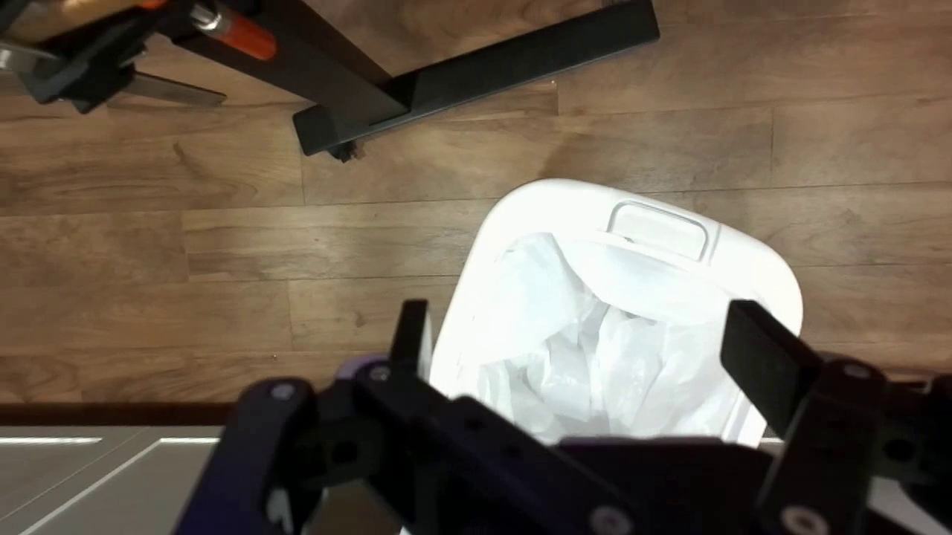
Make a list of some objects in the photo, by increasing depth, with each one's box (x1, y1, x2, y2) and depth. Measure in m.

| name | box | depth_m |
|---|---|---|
| white trash bin | [422, 179, 803, 447] | 0.491 |
| white plastic bag | [458, 234, 739, 443] | 0.496 |
| black metal stand | [160, 0, 660, 161] | 0.761 |
| white cabinet | [0, 427, 219, 535] | 0.857 |

